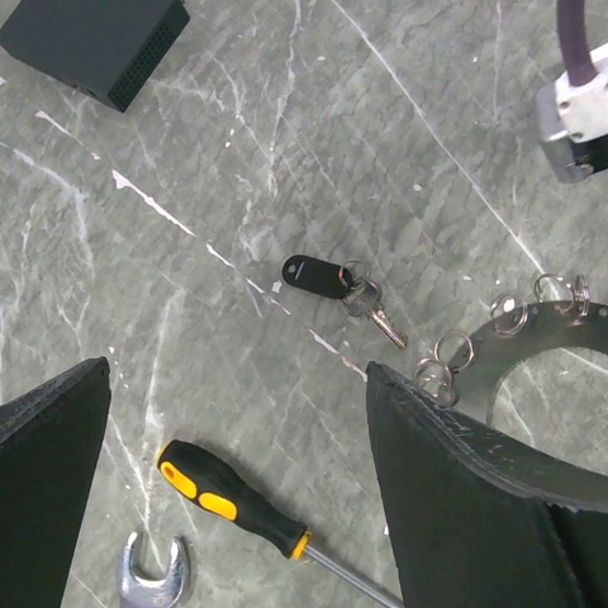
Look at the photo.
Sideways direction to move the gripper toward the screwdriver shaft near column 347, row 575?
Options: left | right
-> right
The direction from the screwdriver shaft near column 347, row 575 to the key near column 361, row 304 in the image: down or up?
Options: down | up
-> up
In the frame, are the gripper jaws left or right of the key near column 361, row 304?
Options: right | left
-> left
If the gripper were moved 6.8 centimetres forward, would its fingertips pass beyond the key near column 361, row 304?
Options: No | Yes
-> No
